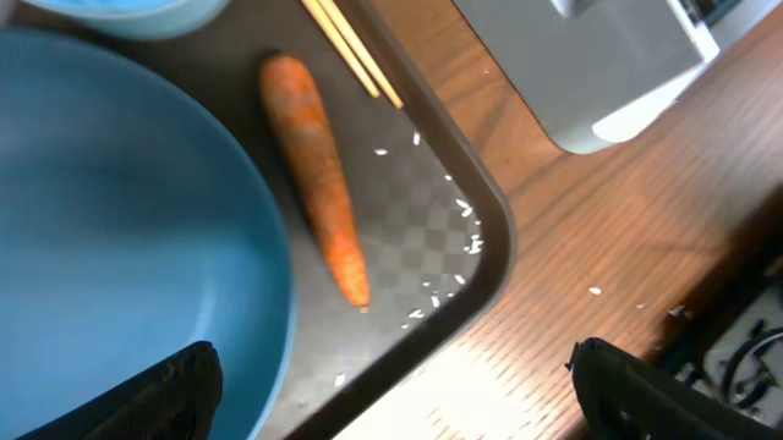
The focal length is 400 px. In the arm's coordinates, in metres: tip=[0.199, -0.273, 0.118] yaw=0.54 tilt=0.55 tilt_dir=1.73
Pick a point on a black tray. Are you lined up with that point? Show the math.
Black tray: pixel (417, 227)
Spot straight below the gripper: (343, 297)
Offset right in the picture: about 0.042 m
Offset up in the picture: about 0.035 m
Picture right, in the arm's axes = (cos(yaw), sin(yaw)) = (cos(0.54), sin(0.54)) = (0.858, 0.514)
Picture up, in the arm's axes = (-sin(yaw), cos(yaw)) = (-0.514, 0.858)
Move = offset right * picture right + offset up * picture up = 0.042 * (0.858, 0.514) + 0.035 * (-0.514, 0.858) = (0.018, 0.052) m
Goal = tip + move = (0.199, -0.273) + (0.018, 0.052) = (0.217, -0.221) m
Distance to move = sqrt(0.018^2 + 0.052^2) = 0.055 m
Lined up (within 0.02 m)? 0.055 >= 0.02, so no
